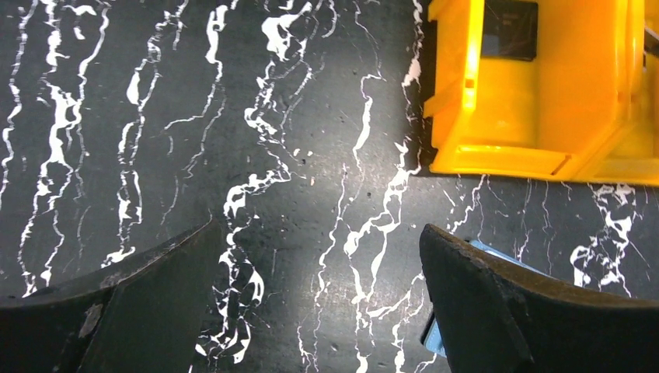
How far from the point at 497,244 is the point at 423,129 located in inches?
4.91

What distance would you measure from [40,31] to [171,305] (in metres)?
0.306

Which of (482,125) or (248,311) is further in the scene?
(482,125)

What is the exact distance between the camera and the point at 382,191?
29.7cm

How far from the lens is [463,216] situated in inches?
11.91

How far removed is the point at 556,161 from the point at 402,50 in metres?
0.158

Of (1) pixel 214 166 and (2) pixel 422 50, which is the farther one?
(2) pixel 422 50

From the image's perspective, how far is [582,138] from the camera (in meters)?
0.257

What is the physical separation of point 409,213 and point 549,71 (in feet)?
0.583

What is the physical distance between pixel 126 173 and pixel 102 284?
0.231 metres

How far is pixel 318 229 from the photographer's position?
0.290 meters

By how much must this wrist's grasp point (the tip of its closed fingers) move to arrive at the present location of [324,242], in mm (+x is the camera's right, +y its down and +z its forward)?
(3, 27, 141)

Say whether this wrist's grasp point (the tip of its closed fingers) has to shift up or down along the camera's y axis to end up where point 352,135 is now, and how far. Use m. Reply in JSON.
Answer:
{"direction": "up", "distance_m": 0.065}

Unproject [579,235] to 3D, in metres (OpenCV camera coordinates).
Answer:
(0.241, 0.043, 0.312)

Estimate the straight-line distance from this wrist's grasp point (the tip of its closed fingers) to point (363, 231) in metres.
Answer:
0.150

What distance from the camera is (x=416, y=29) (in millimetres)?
305

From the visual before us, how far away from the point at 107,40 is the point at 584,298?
0.350 m

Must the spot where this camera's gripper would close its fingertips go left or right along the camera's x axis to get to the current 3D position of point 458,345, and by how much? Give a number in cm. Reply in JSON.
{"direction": "right", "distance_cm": 4.6}

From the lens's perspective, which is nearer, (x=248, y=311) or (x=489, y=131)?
(x=248, y=311)

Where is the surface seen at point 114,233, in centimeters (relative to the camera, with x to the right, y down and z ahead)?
(-17.3, 3.6, 27.5)

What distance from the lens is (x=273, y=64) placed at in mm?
292

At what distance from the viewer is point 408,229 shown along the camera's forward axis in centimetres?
29.7

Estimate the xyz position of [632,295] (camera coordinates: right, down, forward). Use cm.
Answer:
(29.3, 10.0, 31.5)

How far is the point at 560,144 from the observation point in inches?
11.00

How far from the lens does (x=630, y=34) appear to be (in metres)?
0.236
